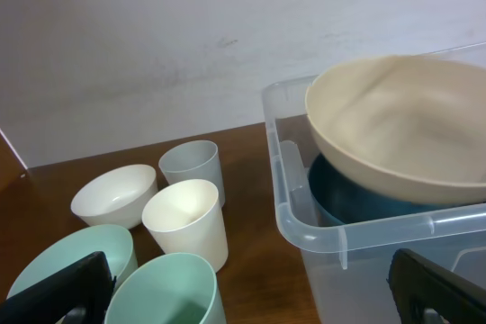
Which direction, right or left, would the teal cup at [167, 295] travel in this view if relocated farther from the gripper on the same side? left
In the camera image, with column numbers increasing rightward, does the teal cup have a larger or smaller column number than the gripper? smaller
